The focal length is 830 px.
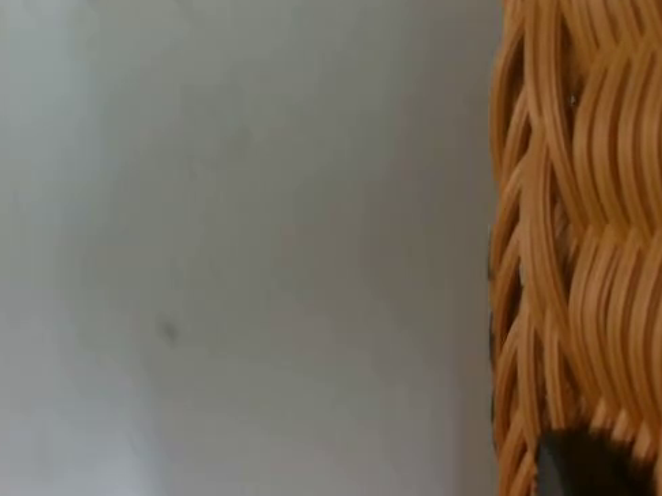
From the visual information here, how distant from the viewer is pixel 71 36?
147mm

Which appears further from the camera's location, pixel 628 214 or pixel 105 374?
pixel 105 374

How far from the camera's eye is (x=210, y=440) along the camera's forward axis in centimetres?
15.6

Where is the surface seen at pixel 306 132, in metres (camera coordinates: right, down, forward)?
(-0.005, -0.023, 0.167)

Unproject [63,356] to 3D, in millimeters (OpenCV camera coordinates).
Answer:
(-47, 19, 144)

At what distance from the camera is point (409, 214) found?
17.2 cm

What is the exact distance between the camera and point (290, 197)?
165 millimetres

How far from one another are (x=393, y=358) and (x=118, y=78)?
7.7cm

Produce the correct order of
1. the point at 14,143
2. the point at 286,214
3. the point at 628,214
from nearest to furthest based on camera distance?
1. the point at 628,214
2. the point at 14,143
3. the point at 286,214

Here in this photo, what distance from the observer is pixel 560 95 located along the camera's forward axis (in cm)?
11.6

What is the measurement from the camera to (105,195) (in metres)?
0.148

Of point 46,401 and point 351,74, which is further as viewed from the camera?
point 351,74

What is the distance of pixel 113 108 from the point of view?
0.150m

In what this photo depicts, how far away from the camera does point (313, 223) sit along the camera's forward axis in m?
0.167

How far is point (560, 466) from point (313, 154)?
80 millimetres

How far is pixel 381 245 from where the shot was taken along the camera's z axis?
0.171m

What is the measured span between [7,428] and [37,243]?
3.2cm

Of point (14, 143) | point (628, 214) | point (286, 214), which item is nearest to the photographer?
point (628, 214)

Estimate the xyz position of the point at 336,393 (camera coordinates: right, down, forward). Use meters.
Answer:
(0.001, 0.029, 0.168)

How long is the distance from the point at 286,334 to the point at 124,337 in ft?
0.105

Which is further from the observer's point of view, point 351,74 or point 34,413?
point 351,74

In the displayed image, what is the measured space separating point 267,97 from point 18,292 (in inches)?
2.35

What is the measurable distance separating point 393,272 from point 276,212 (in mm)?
28
